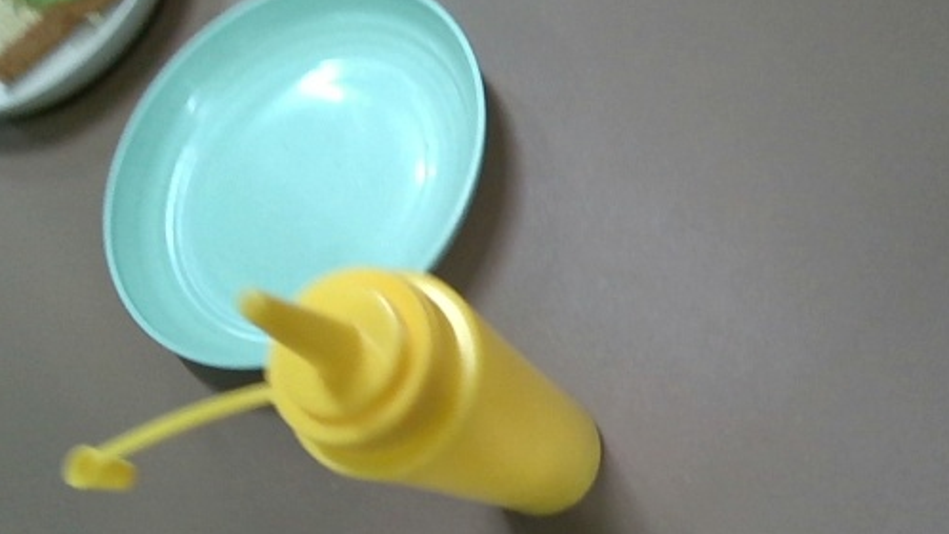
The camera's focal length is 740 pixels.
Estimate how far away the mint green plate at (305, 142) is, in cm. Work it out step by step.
Real size ≈ 19.7 cm
Edges: (109, 266), (473, 57)
Size in the image = √((473 - 109)² + (266 - 57)²) = 420 px
Depth = focal length · real size / size in the image = 740 · 19.7 / 420 = 34.7 cm
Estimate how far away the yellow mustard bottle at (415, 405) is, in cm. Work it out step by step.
Real size ≈ 4.4 cm
Edges: (400, 481), (441, 281)
Size in the image = √((441 - 400)² + (481 - 281)²) = 204 px
Depth = focal length · real size / size in the image = 740 · 4.4 / 204 = 16.0 cm
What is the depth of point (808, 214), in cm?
28.6
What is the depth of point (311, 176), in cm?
35.4
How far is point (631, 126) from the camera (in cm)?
32.0
